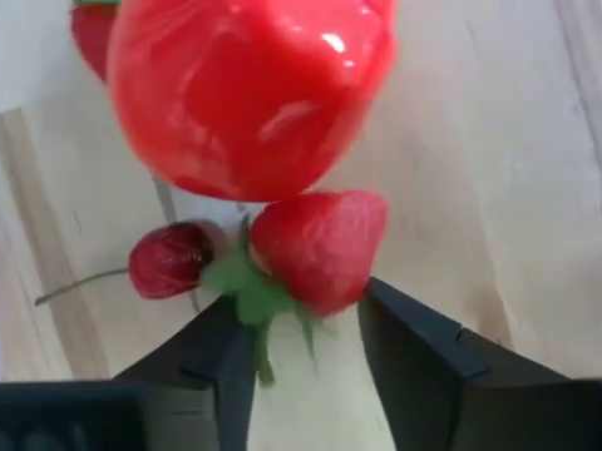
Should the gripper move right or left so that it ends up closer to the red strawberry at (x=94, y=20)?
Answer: left
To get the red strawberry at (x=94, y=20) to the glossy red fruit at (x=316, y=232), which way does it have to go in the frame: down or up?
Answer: down
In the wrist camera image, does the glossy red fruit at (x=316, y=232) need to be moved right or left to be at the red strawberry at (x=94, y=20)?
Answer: left
